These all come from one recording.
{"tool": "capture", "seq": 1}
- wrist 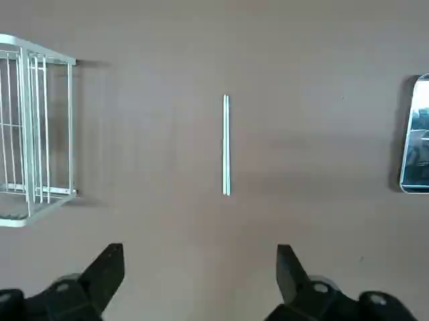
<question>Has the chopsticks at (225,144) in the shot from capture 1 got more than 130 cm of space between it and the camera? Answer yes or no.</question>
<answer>No</answer>
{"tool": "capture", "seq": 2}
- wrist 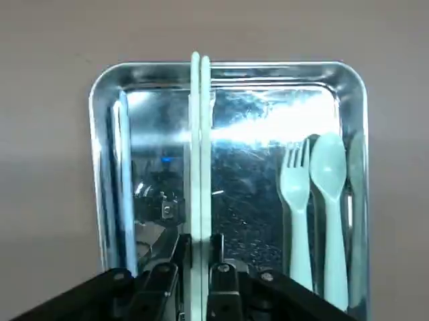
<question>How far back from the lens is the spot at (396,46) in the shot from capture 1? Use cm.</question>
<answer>It's 55.0 cm away.</answer>
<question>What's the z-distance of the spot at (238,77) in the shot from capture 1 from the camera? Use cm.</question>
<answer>Roughly 56.9 cm.</answer>
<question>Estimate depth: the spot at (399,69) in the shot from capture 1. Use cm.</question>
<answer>Close to 55.8 cm.</answer>
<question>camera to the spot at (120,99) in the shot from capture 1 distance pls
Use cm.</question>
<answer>58.3 cm, roughly.</answer>
